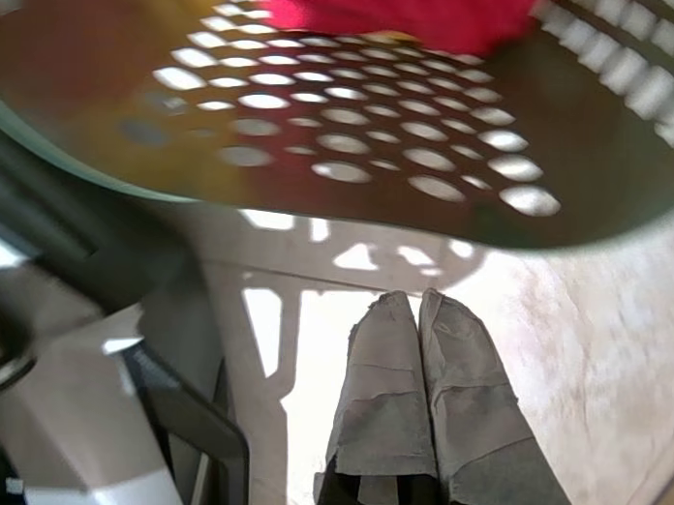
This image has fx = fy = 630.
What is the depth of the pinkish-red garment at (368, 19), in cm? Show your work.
Actual span ≈ 15.7 cm
Edge pixels: (269, 19), (531, 19)
Span in the image = 531 - 269 = 262 px
Distance = focal length × actual span / span in the image = 630 × 15.7 / 262 = 37.8 cm
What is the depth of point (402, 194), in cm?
24.8
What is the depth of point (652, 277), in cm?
60.3
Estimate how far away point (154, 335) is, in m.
0.383
